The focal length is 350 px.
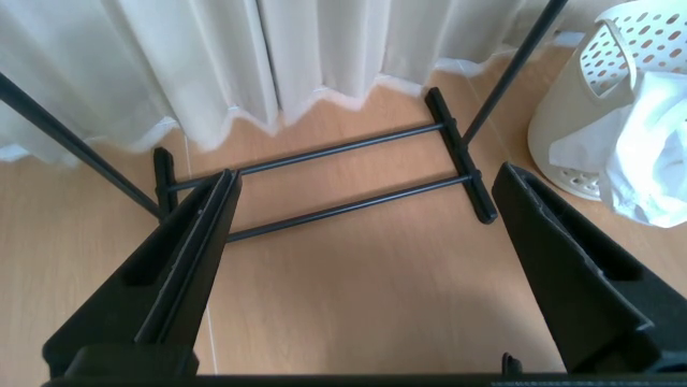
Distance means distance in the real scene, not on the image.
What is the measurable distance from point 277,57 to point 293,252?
1.447 ft

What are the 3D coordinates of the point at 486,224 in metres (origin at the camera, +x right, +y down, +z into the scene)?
(0.365, 0.074, 0.865)

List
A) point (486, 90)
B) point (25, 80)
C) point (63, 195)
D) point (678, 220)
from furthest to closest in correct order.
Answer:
point (486, 90), point (63, 195), point (25, 80), point (678, 220)

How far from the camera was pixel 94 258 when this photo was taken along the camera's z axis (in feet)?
2.674

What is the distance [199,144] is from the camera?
37.19 inches

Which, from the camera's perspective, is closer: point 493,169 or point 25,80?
point 25,80

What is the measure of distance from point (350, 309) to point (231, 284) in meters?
0.276

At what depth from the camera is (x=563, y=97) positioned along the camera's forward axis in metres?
0.763

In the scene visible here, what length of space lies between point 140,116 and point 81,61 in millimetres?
195

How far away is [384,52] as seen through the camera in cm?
96.2

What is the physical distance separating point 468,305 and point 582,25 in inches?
36.64

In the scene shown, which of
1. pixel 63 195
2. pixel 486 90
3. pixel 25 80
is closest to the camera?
pixel 25 80

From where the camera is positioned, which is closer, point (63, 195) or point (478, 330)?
point (478, 330)

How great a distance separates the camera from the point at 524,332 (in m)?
0.761

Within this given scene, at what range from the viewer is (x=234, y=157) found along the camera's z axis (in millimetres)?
937

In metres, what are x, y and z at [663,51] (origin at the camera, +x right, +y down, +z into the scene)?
(0.780, -0.343, 0.831)

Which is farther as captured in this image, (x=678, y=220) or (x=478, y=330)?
(x=478, y=330)

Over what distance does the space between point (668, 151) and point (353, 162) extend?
621 millimetres

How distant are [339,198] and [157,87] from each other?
498mm

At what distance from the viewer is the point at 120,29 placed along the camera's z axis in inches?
25.16

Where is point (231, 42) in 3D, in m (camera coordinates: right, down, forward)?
(-0.222, -0.312, 0.720)

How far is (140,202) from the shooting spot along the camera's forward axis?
70.8 cm

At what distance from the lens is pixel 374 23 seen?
80.7 cm
